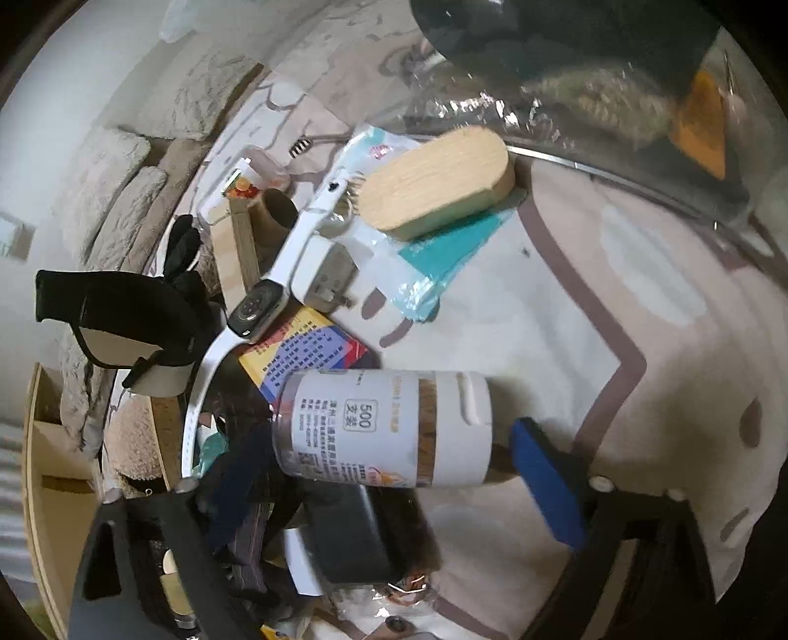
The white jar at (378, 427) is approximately four centimetres in width.
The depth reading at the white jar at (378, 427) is ten centimetres.
